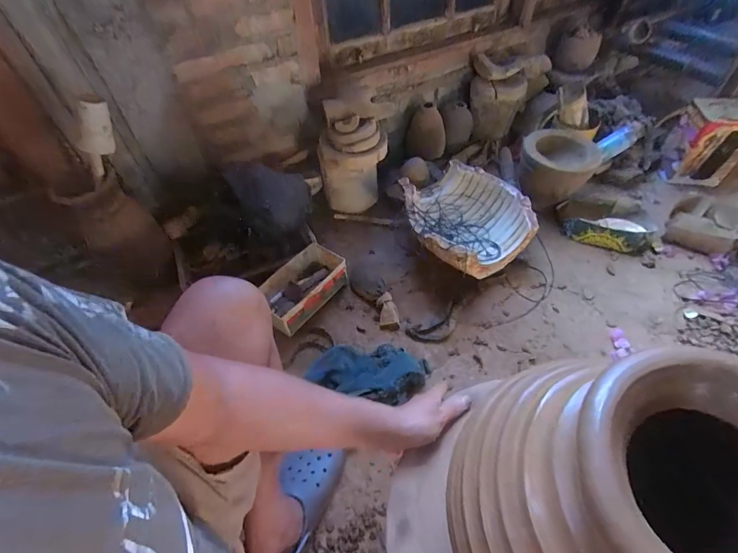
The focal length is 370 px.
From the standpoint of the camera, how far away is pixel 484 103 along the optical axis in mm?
1294

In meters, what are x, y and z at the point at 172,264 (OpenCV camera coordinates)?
(-0.589, -0.036, 1.097)

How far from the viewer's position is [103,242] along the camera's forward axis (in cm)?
100.6

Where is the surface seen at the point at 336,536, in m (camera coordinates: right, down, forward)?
(-0.061, 0.480, 0.689)

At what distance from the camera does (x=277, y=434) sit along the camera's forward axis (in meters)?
0.447

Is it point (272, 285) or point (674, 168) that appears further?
point (674, 168)

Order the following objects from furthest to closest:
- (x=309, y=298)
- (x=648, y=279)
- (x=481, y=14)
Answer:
(x=481, y=14), (x=648, y=279), (x=309, y=298)

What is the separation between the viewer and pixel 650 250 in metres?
1.076

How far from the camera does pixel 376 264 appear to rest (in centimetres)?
111.6

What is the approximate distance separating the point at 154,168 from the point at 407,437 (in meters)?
0.943

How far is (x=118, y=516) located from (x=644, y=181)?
157.5cm

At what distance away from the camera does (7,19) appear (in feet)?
2.250

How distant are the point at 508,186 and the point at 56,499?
3.583 feet

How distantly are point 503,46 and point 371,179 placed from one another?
764mm

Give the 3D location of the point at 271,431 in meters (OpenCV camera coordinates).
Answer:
(-0.117, 0.185, 0.443)

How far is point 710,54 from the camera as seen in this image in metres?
1.248

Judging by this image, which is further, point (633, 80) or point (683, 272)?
point (633, 80)

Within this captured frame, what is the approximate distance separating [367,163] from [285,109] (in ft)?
0.957

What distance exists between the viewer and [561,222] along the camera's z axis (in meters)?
1.145

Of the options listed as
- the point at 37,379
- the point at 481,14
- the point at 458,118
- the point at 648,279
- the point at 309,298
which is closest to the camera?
the point at 37,379

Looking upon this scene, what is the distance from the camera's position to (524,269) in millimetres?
1051

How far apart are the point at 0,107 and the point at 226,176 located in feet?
1.575

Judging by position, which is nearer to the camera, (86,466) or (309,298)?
(86,466)
